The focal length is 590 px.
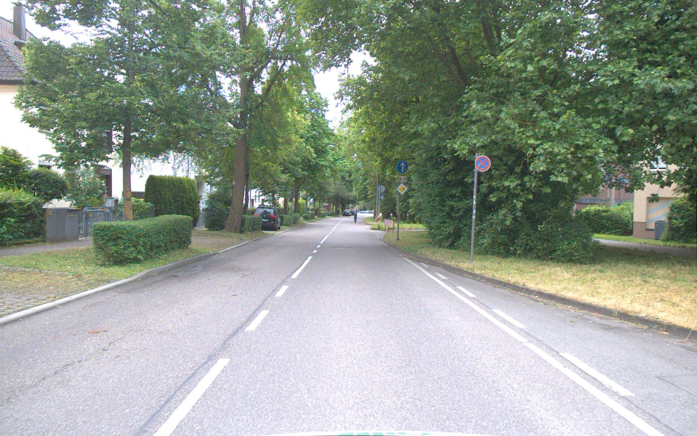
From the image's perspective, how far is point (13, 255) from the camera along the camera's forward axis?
15663 mm

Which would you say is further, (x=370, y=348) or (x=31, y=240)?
(x=31, y=240)

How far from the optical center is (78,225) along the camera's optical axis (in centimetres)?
2194

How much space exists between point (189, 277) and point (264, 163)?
77.5 ft

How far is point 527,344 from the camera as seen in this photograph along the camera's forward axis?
7042mm

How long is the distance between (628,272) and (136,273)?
37.0 ft

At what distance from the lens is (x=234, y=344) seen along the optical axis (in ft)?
22.4

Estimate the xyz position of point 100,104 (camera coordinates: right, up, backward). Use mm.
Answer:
(-6316, 2605, -14609)

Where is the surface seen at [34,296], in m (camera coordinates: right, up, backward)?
(-5.50, -1.34, -10.08)

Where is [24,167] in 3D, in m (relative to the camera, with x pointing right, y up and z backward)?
(-11.25, 1.52, -19.97)

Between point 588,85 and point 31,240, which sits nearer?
point 588,85

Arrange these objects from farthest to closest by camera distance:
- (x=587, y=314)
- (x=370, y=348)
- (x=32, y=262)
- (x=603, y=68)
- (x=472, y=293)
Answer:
(x=603, y=68)
(x=32, y=262)
(x=472, y=293)
(x=587, y=314)
(x=370, y=348)

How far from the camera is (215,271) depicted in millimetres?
14885

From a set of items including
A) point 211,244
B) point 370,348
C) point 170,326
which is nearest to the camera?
point 370,348

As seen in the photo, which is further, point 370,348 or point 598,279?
point 598,279

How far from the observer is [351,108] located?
2741 centimetres

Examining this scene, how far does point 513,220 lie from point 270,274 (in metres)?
7.91

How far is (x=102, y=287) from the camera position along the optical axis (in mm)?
11331

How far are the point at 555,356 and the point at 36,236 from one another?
61.3 ft

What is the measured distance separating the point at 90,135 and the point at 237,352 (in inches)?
402

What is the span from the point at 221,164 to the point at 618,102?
2481 centimetres

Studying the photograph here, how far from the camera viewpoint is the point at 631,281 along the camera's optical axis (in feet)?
38.8

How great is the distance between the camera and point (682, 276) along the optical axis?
13056mm
